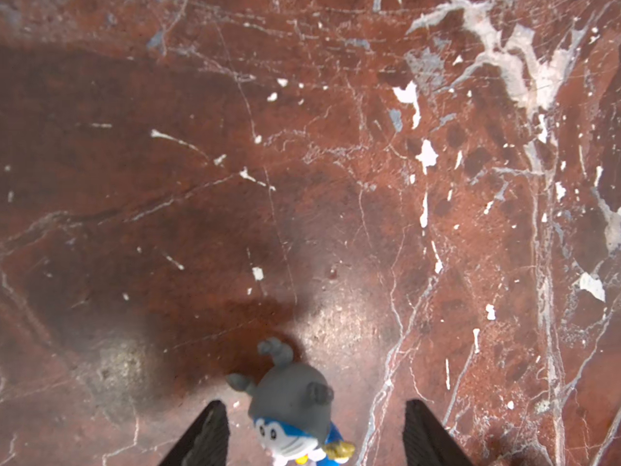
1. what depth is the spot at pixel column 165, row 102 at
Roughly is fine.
0.10 m.
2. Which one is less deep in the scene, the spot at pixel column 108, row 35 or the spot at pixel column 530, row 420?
The spot at pixel column 108, row 35.
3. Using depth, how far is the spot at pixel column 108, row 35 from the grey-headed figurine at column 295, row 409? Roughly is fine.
0.12 m.
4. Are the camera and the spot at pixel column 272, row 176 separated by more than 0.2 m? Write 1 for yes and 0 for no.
0
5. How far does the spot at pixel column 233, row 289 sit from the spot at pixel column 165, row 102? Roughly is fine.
0.06 m.
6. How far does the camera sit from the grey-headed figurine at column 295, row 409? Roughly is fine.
0.11 m.
